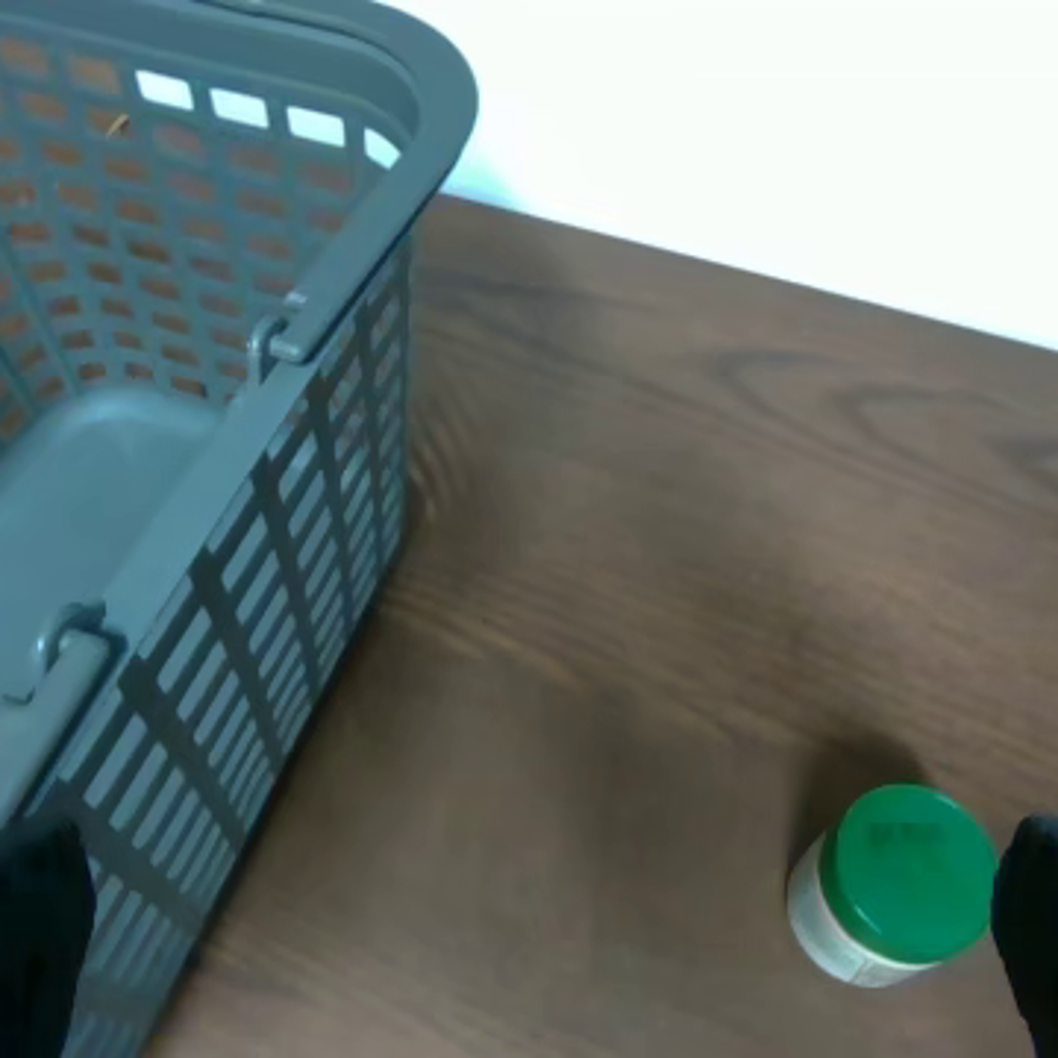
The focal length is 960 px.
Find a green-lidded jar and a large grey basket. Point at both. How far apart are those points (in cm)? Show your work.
Green-lidded jar: pixel (891, 880), depth ≈ 37.4 cm
Large grey basket: pixel (4, 324), depth ≈ 49.7 cm
Difference across the image ≈ 48.5 cm
Depth difference = 49.7 − 37.4 = 12.3 cm
Distance = √(difference across the image² + depth difference²) = √(48.5² + 12.3²) = 50.0 cm
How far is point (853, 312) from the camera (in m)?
0.662
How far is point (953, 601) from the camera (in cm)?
53.8
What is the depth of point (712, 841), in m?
0.463
